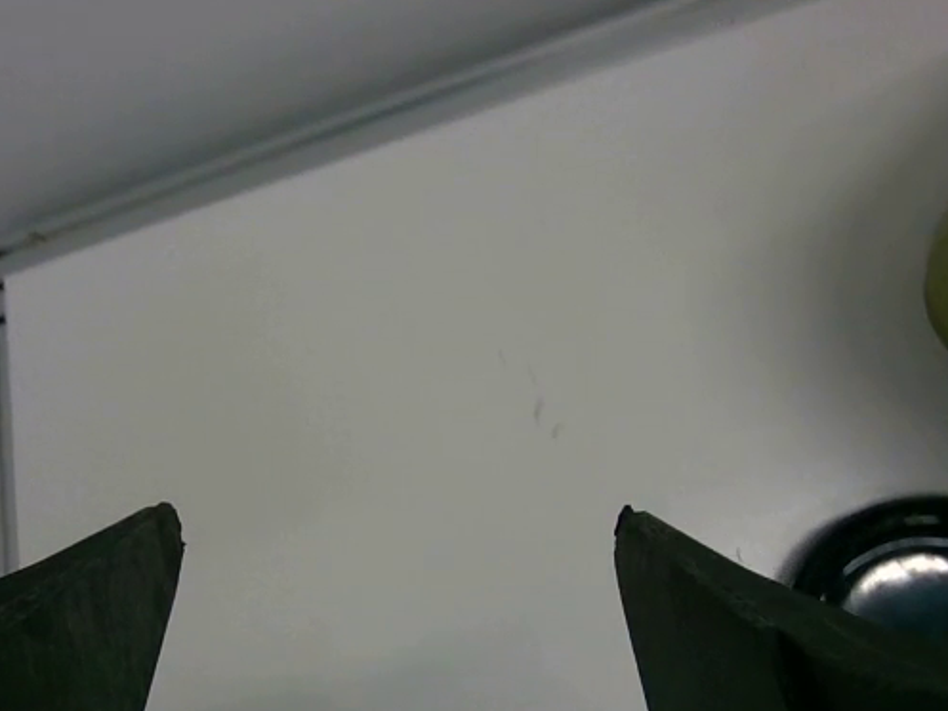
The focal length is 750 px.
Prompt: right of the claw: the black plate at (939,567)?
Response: yes

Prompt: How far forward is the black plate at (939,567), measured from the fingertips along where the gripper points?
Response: about 4.0 inches

